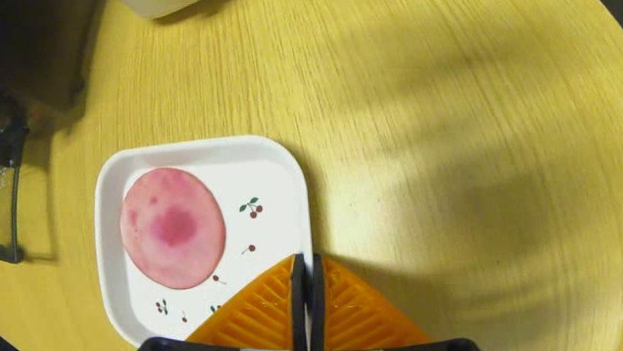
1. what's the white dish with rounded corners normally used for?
holding or serving food
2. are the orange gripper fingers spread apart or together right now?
The fingers are together, with their tips close to each other.
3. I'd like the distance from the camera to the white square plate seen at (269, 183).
approximately 0.16 m
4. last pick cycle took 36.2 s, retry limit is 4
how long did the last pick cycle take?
36.2 s
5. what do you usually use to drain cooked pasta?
a colander
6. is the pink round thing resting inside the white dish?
yes, it's in the dish
